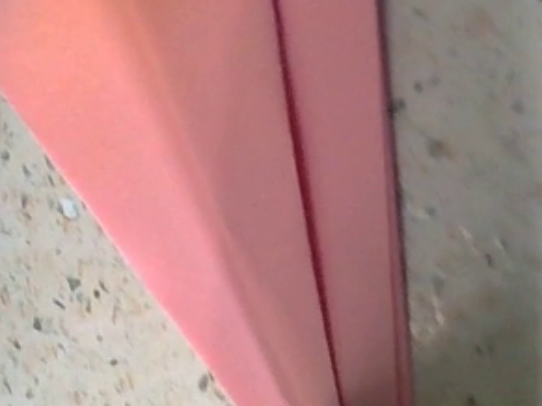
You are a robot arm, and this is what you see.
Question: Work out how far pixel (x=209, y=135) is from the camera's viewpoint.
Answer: 99 mm

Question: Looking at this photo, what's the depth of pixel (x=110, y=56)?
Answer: 114 mm

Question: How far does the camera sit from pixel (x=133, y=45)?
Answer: 108 mm

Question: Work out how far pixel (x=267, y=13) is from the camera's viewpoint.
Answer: 88 mm

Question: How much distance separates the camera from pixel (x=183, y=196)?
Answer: 108 mm

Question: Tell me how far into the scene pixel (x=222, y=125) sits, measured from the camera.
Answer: 97 mm

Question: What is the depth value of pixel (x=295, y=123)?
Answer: 88 mm

